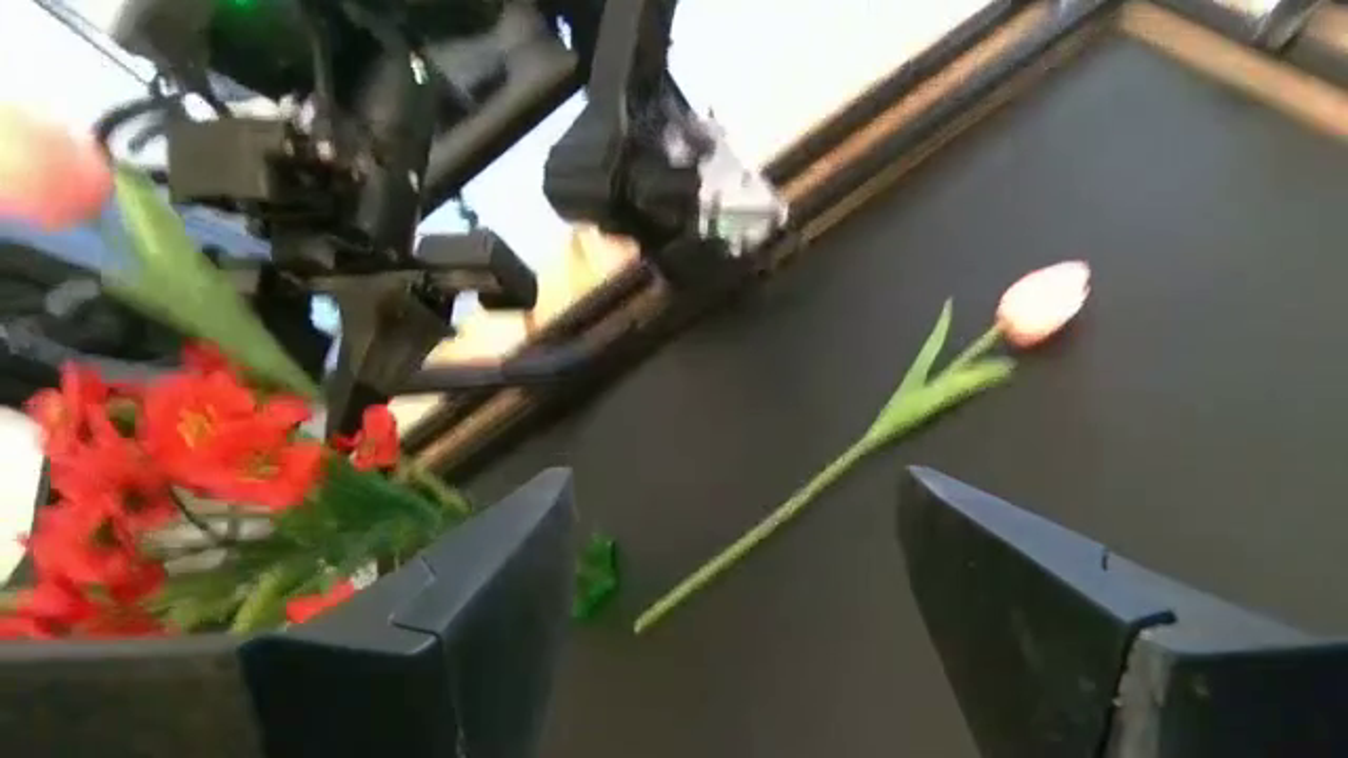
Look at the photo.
Q1. Which direction, right or left, would a camera pan that heads away from the pale pink bud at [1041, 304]?
A1. left

Q2. If I flick the pale pink bud sideways toward whichever left-or-right border of the image is closest, does it go right or left?
A2. right

